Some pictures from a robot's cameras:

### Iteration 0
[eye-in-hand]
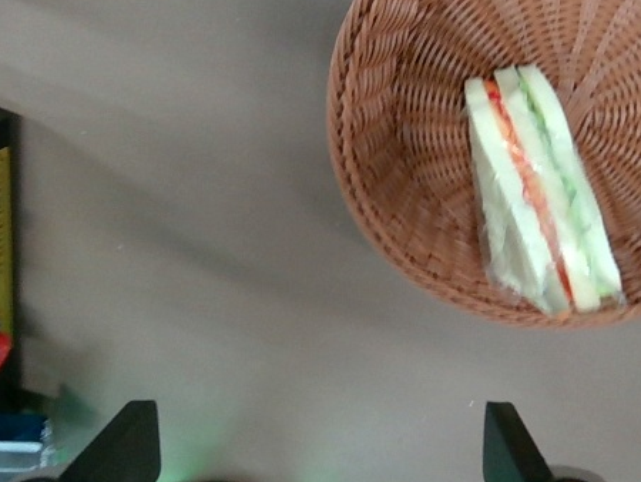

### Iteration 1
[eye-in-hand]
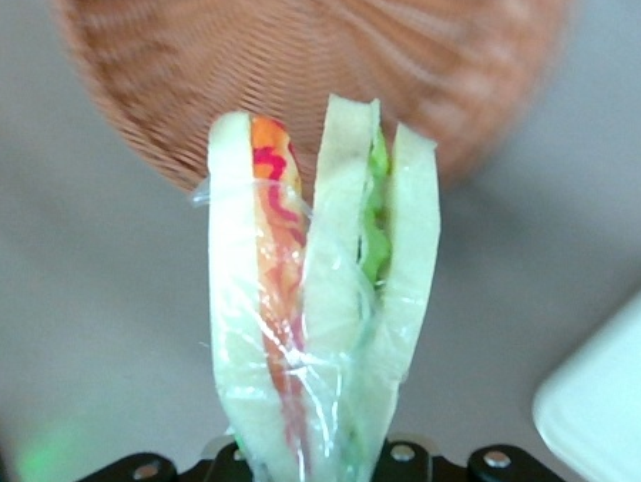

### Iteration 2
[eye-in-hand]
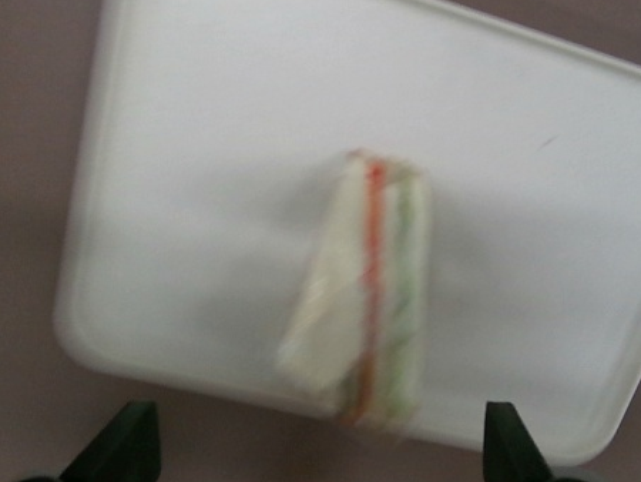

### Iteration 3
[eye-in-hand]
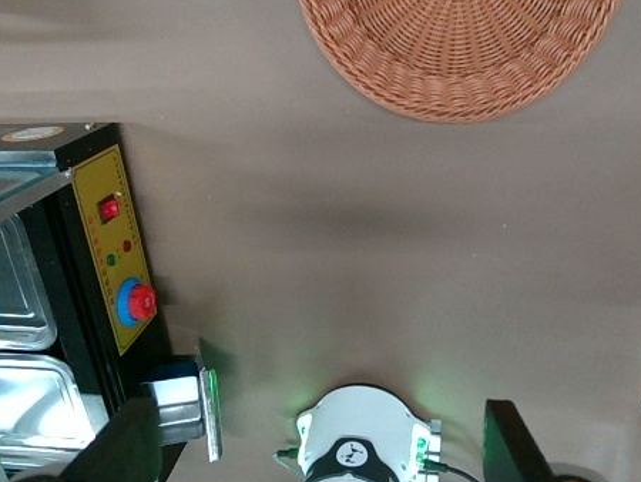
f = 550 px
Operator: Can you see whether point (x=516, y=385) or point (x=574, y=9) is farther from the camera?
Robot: Point (x=516, y=385).
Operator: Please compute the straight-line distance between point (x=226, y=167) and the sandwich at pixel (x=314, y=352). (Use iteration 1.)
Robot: 4.3cm.
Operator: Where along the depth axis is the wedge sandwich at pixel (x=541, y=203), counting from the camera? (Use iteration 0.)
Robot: 29.7cm.
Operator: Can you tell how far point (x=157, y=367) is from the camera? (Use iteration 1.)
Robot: 47.1cm.
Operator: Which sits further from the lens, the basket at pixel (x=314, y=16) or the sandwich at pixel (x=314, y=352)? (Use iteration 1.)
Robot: The basket.
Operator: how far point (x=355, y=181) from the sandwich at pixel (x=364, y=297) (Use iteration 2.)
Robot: 6.7cm.
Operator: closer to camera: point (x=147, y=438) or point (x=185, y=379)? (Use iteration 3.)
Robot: Point (x=147, y=438).
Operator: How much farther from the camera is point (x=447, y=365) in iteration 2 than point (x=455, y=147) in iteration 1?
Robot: 8.4cm.
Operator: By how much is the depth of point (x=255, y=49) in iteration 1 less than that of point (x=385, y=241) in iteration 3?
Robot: 31.0cm.
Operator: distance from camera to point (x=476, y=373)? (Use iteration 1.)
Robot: 37.3cm.
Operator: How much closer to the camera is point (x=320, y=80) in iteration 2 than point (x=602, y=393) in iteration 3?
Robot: 37.3cm.
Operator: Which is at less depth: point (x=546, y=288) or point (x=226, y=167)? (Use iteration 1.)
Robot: Point (x=226, y=167).
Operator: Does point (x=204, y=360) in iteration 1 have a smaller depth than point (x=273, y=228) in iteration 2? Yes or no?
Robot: No.
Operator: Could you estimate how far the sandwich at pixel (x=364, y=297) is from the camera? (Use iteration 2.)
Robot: 31.5cm.
